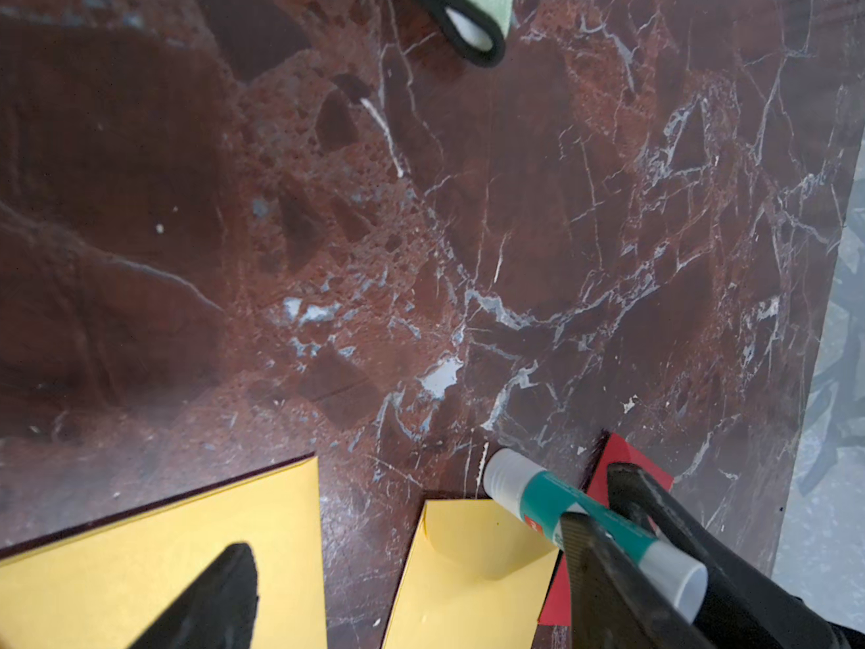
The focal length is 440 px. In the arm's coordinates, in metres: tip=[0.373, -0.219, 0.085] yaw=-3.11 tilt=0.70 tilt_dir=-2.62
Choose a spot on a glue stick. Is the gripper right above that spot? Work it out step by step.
Glue stick: pixel (547, 500)
Going straight down, the gripper lands at: (296, 443)
Gap right in the picture ≈ 0.093 m
Gap up in the picture ≈ -0.037 m
Picture right, in the arm's axes = (cos(yaw), sin(yaw)) = (cos(-3.11), sin(-3.11)) = (-1.000, -0.032)
Picture up, in the arm's axes = (-sin(yaw), cos(yaw)) = (0.032, -1.000)
Move = gap right · picture right + gap up · picture up = 0.093 · (-1.000, -0.032) + (-0.037) · (0.032, -1.000) = (-0.094, 0.034) m
Target = tip + move = (0.373, -0.219) + (-0.094, 0.034) = (0.279, -0.185) m
Distance to move = √((-0.094)² + 0.034²) = 0.100 m
Lined up (within 0.02 m)? 0.100 ≥ 0.02, so no
